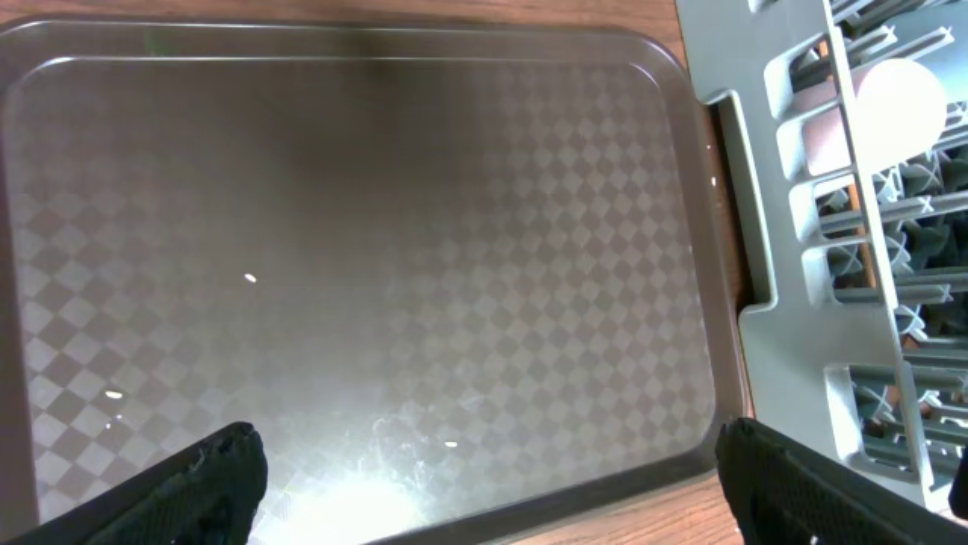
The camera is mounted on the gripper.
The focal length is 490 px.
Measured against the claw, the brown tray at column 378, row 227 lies left.
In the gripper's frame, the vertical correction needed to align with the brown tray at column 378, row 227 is 0.028 m down.
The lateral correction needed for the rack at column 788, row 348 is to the right.
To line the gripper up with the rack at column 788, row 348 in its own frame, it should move 0.196 m right and 0.112 m down.
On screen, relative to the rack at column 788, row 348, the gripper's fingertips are lower.
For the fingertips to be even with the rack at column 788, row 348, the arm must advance 0.193 m.
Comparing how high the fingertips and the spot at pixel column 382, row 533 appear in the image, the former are higher.
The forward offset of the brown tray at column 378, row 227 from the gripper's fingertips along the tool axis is 0.192 m.
